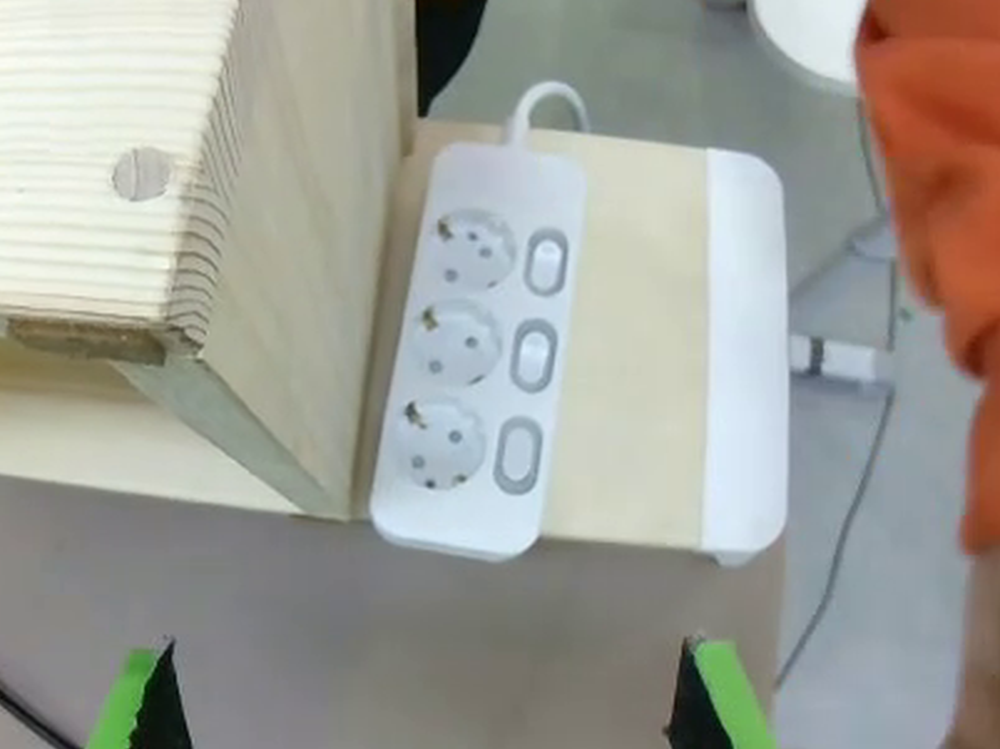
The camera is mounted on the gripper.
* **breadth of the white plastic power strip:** 69 mm.
